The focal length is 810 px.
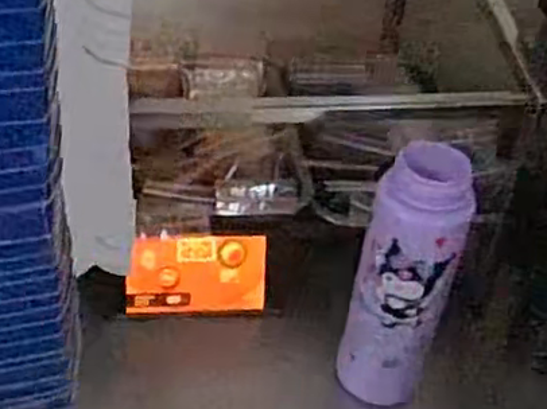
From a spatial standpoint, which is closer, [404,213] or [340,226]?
[404,213]

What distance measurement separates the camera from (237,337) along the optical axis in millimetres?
754

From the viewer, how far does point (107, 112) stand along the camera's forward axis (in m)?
0.550

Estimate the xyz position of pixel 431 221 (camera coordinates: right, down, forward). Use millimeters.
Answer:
(109, 11, 564)

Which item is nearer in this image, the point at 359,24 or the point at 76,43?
the point at 76,43

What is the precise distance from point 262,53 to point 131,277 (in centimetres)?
29.1

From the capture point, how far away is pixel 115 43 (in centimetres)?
52.0

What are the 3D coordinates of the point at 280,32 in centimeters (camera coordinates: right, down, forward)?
(0.8, -17.9, 84.0)

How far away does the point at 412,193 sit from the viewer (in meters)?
0.561

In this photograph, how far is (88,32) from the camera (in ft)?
1.667

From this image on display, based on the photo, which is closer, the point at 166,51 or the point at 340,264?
the point at 340,264

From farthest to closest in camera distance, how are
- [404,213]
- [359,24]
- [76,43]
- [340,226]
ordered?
[359,24], [340,226], [404,213], [76,43]

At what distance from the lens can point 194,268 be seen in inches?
28.02

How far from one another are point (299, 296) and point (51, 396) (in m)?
0.246

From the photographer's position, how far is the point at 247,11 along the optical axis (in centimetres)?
83.7

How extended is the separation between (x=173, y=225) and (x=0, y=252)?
216 millimetres

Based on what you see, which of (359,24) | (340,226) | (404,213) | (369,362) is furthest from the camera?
(359,24)

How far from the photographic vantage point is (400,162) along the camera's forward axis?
0.563 m

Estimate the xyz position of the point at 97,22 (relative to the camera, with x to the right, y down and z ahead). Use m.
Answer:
(-0.111, -0.115, 0.507)

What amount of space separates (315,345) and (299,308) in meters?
0.035

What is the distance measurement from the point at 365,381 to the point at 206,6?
0.418m

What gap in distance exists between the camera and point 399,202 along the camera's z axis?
0.565 m

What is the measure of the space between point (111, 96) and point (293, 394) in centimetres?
34.0
